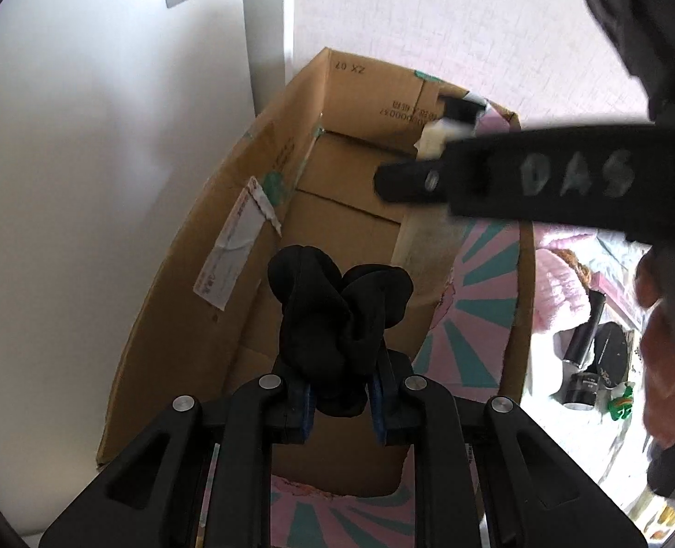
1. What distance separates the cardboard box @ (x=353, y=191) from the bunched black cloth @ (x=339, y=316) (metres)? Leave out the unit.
0.183
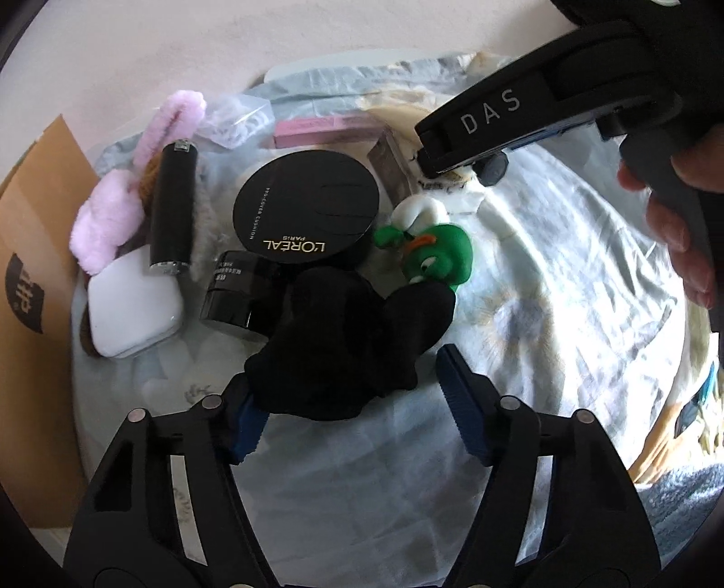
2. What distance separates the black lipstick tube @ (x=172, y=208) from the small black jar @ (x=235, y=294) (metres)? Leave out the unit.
0.067
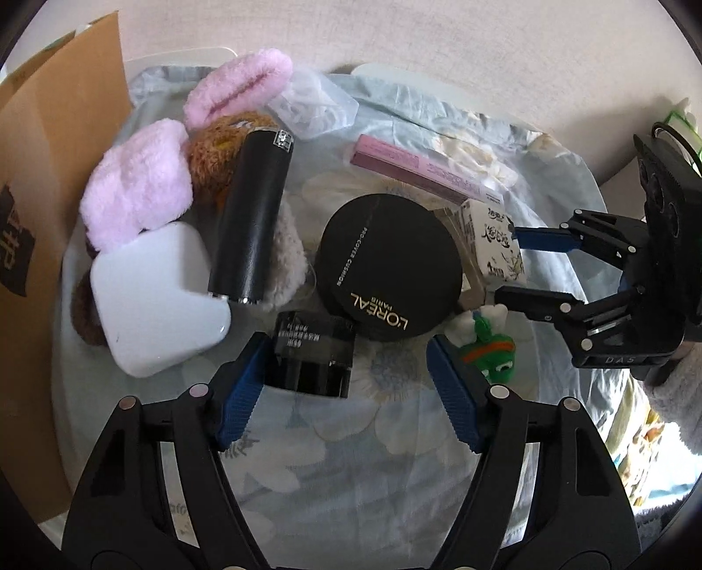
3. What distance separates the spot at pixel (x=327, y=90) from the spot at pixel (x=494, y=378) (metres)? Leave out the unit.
0.242
